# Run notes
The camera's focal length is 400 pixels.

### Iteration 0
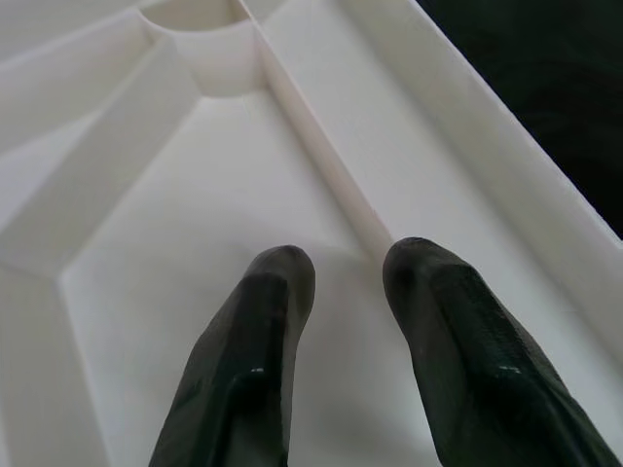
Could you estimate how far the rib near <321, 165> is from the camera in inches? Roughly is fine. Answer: The camera's distance to the rib near <321, 165> comes out to 5in.

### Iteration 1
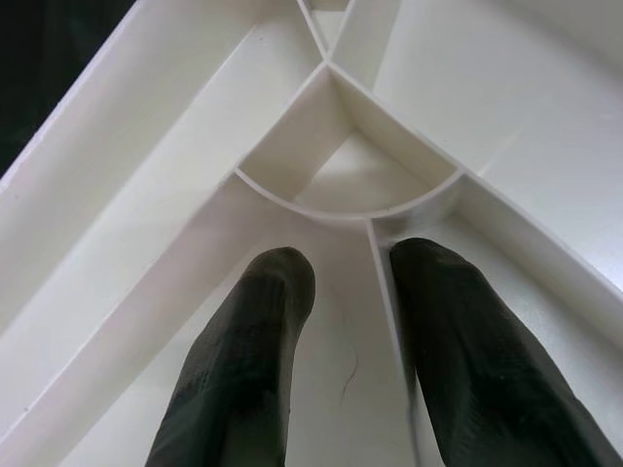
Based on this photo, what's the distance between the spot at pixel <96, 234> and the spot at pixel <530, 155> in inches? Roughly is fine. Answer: The segment joining the spot at pixel <96, 234> and the spot at pixel <530, 155> has a length of 6in.
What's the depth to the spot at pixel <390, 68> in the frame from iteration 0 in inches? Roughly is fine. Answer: Measured from the camera, the spot at pixel <390, 68> in the frame from iteration 0 is 6in away.
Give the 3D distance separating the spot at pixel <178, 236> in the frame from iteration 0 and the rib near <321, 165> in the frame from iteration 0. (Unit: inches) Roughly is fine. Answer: Measured point to point, the spot at pixel <178, 236> in the frame from iteration 0 and the rib near <321, 165> in the frame from iteration 0 are 2in apart.
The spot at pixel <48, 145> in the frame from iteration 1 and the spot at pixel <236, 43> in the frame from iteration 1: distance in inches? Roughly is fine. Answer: The segment joining the spot at pixel <48, 145> in the frame from iteration 1 and the spot at pixel <236, 43> in the frame from iteration 1 has a length of 3in.
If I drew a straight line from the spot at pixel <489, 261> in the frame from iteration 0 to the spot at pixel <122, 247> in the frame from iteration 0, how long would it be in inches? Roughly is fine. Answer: The distance from the spot at pixel <489, 261> in the frame from iteration 0 to the spot at pixel <122, 247> in the frame from iteration 0 is 5in.
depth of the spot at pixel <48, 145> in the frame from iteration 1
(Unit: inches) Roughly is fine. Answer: Relative to the camera, the spot at pixel <48, 145> in the frame from iteration 1 sits at a depth of 5in.
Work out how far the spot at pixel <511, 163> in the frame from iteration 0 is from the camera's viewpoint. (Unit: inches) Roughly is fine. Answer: The distance between the lens and the spot at pixel <511, 163> in the frame from iteration 0 is 5in.
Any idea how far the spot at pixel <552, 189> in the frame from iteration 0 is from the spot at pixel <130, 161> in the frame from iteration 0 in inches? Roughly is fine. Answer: The spot at pixel <552, 189> in the frame from iteration 0 and the spot at pixel <130, 161> in the frame from iteration 0 sit about 5in from each other.
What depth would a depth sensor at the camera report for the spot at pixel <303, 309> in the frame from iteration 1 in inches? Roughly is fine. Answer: The distance between the lens and the spot at pixel <303, 309> in the frame from iteration 1 is 3in.
